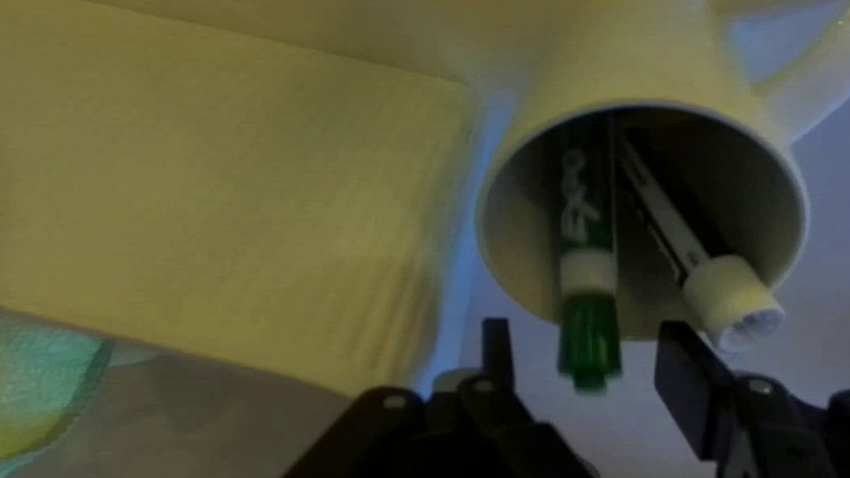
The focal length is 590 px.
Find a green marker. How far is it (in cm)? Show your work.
Position in the image: (588, 268)
Endpoints: (560, 252), (615, 251)
Size in the image = √((615 − 560)² + (252 − 251)²) = 55 px
True size ≈ 1.6 cm
Distance from the camera = focal length × true size / size in the image = 590 × 1.6 / 55 = 17.2 cm
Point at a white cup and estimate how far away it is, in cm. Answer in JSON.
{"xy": [641, 60], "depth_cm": 14.3}
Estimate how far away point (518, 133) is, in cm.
14.0
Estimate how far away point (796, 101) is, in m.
0.136
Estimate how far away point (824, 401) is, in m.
0.349
